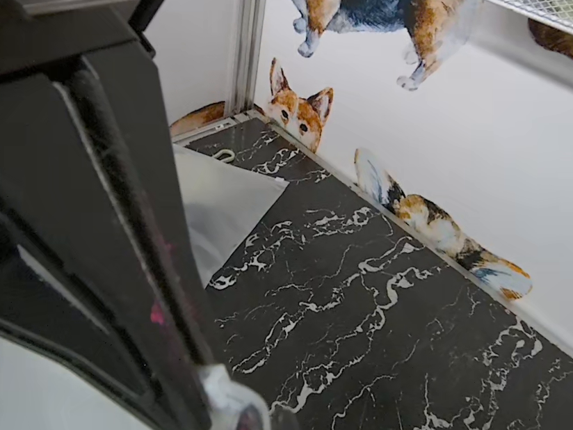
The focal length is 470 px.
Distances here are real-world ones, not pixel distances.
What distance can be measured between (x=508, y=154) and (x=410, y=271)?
17.8 centimetres

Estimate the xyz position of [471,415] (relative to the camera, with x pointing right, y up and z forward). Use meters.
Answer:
(0.183, -0.183, 0.491)

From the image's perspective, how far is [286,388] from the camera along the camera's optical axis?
18.73 inches

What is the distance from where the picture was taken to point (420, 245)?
2.120ft

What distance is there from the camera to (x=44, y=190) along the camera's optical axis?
7.6cm

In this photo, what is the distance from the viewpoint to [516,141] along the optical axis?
54.3cm

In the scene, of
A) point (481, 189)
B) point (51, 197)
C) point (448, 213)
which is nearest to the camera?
point (51, 197)

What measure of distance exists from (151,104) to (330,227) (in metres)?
0.555

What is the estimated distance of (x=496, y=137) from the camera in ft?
1.835

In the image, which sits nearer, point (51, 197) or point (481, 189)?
point (51, 197)

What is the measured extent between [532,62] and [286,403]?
416 millimetres

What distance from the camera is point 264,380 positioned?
1.568 feet

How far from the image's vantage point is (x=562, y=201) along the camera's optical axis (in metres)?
0.533

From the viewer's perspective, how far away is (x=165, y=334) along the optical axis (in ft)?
0.300

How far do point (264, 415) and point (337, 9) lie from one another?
2.107 feet

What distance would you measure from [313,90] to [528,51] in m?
0.331

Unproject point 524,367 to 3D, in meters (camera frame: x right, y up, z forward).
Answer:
(0.261, -0.153, 0.540)

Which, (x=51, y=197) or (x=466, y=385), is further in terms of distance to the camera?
(x=466, y=385)

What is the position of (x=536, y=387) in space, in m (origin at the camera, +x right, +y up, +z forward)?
(0.265, -0.168, 0.524)

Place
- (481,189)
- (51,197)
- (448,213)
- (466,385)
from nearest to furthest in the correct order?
1. (51,197)
2. (466,385)
3. (481,189)
4. (448,213)

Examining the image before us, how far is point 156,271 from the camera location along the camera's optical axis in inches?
3.64

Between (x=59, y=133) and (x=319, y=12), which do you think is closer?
(x=59, y=133)

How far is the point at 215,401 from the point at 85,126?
58mm
